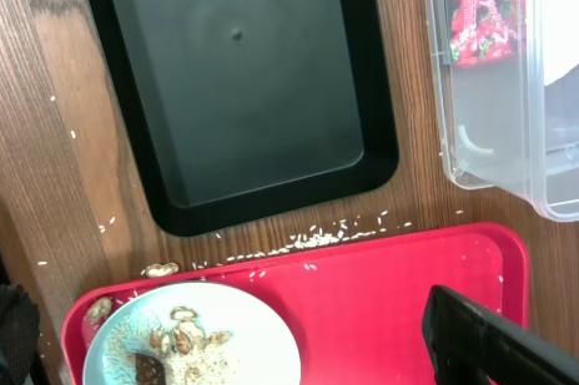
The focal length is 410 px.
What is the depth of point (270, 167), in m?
0.334
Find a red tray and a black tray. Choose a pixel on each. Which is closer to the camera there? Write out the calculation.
Red tray: at (350, 302), depth ≈ 36.5 cm
Black tray: at (236, 19), depth ≈ 30.8 cm
Comparison: 30.8 < 36.5
Answer: black tray
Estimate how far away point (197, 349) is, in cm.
35.1
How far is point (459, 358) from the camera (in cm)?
8.1
